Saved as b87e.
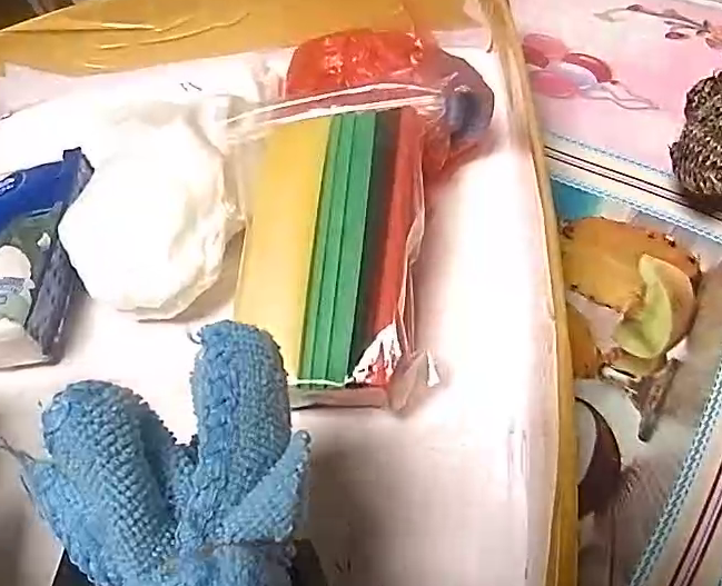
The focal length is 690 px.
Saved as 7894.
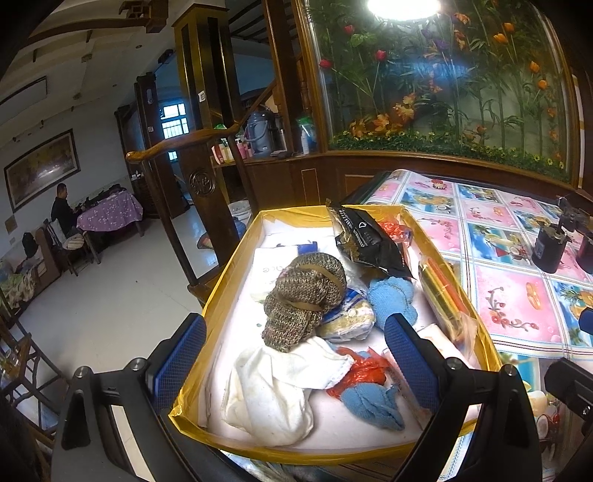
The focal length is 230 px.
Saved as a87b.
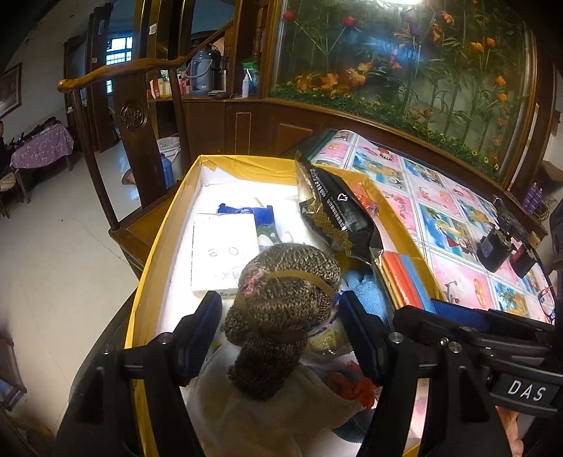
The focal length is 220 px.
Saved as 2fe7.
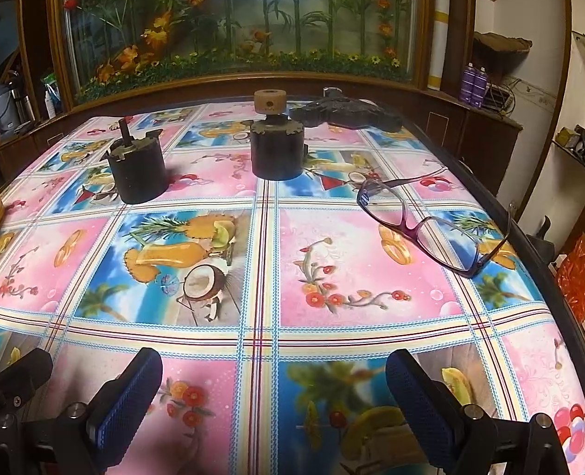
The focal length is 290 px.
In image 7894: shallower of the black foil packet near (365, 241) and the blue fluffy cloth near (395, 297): the blue fluffy cloth
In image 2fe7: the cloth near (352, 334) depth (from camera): 16.2 cm
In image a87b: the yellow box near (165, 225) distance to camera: 15.6 cm
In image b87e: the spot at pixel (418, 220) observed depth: 16.8 cm
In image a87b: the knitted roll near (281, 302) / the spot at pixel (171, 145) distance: 185.6 cm
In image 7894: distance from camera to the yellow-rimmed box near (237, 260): 26.6 cm
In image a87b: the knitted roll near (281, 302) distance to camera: 8.8 cm
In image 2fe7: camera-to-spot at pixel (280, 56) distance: 114.1 cm
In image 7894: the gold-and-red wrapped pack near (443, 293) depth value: 15.2 cm
